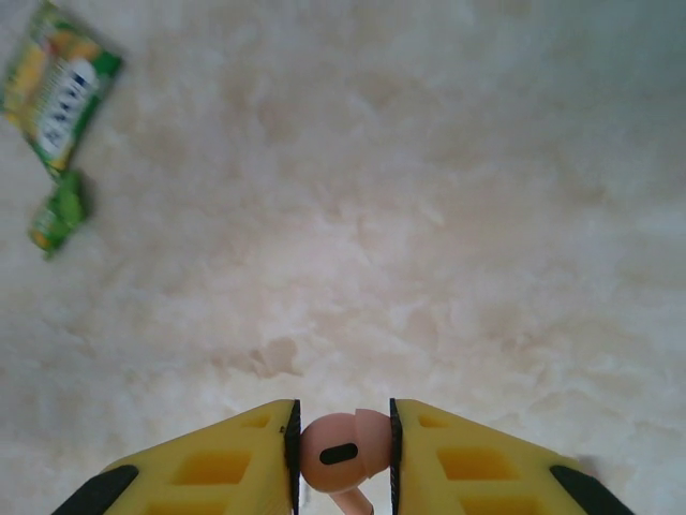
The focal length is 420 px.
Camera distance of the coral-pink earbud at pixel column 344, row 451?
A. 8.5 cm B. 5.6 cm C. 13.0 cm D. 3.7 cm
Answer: A
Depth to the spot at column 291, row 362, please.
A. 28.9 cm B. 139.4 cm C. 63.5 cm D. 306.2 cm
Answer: A
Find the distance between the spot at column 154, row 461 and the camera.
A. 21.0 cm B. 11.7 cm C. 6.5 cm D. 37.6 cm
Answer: C
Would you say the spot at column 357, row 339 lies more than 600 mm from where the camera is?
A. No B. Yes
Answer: A
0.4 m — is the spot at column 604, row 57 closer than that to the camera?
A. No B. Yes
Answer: B
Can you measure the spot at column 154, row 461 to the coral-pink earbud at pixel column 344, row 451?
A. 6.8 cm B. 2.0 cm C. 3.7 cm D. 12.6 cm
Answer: C
